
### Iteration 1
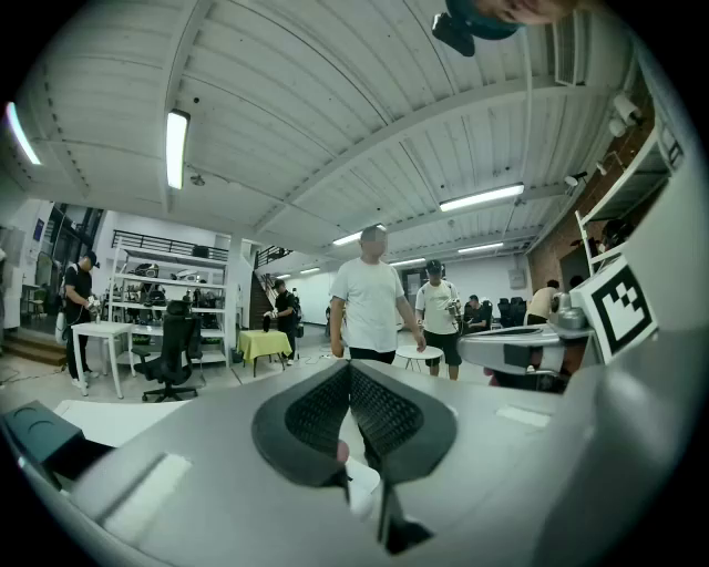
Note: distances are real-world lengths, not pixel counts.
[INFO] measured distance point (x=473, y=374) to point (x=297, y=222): 14.4 feet
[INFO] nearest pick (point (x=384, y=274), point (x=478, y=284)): Point (x=384, y=274)

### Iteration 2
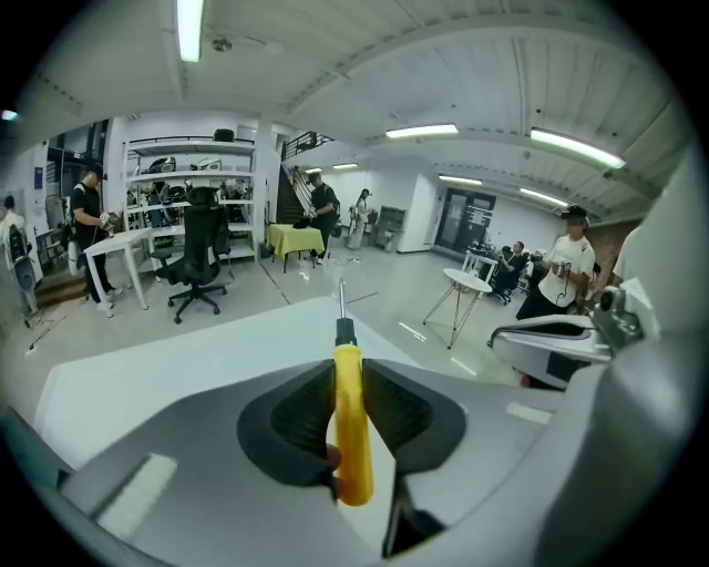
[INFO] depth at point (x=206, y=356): 0.8 feet
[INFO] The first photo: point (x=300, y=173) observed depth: 6.7 feet
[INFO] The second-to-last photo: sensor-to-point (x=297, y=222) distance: 11.4 feet

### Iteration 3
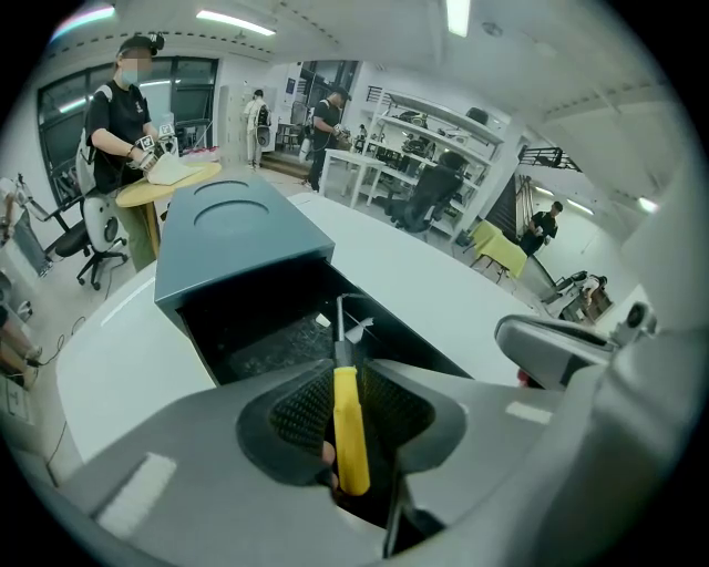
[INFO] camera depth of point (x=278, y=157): 10.6 feet
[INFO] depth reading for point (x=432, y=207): 4.8 feet
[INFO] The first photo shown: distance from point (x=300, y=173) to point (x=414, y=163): 5.1 feet
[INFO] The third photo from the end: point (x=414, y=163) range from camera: 6.0 feet
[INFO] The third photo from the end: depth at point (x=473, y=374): 6.8 feet
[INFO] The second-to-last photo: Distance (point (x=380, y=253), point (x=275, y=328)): 14.4 feet
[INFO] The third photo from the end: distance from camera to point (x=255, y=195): 8.0 feet
